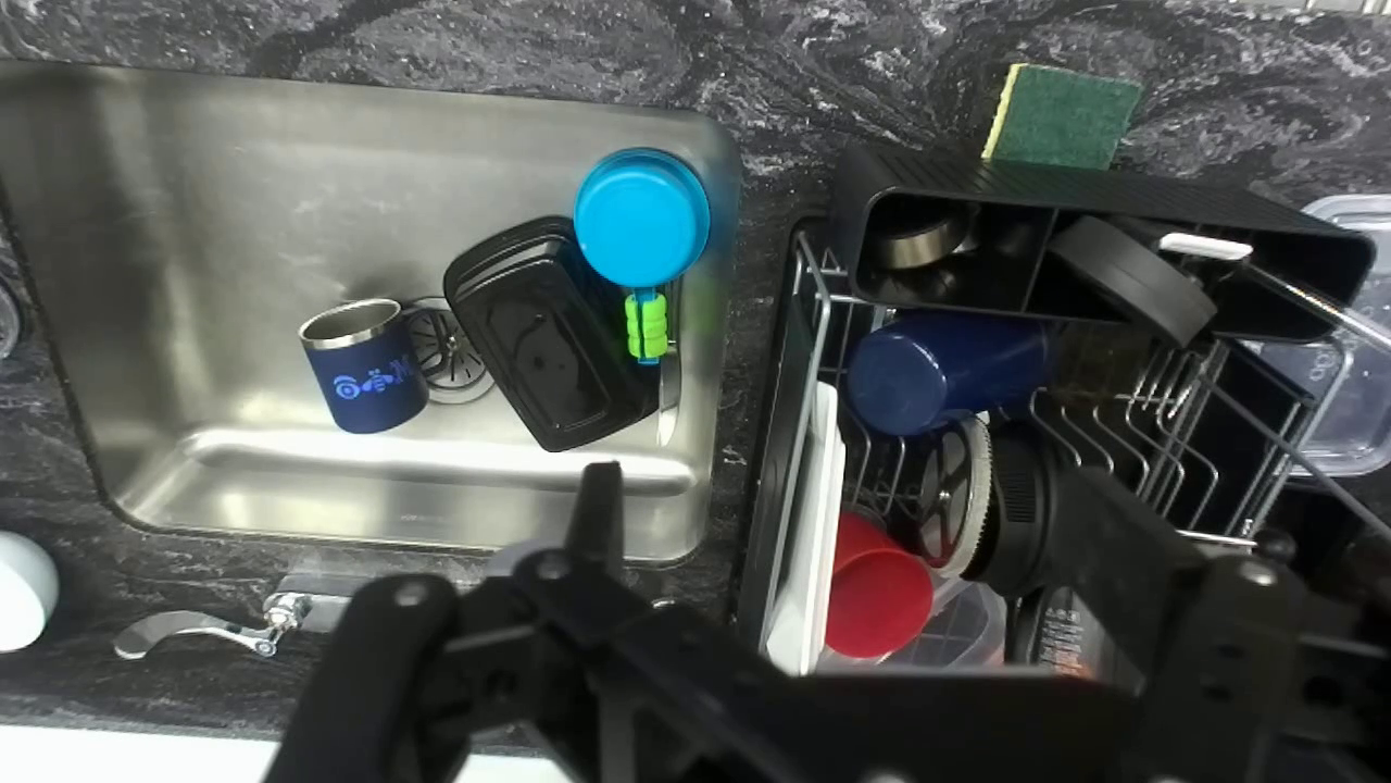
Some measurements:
What's the range from the camera to the drain @ 451,362? In inches, please. A rough figure will do.
30

Estimate the physical length of the cup @ 354,338 from the picture. In inches, please. A rough figure will do.
5

Does the black container @ 534,302 measure less than 3 inches from side to side? Reply YES or NO.
NO

